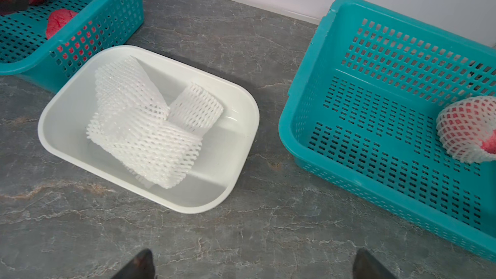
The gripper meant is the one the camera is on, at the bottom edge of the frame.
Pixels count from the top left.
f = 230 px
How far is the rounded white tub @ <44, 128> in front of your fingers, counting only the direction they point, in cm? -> ~17.1 cm.
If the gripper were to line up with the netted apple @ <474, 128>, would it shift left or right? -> Right.
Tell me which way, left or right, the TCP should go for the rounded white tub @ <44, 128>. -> Left.
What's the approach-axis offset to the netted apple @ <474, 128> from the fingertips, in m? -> ~0.211 m.
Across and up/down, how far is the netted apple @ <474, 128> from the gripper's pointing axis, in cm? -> 29.3 cm right, 3.8 cm down.
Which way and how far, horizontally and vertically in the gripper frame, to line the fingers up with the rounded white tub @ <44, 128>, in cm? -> 24.1 cm left, 2.2 cm down.
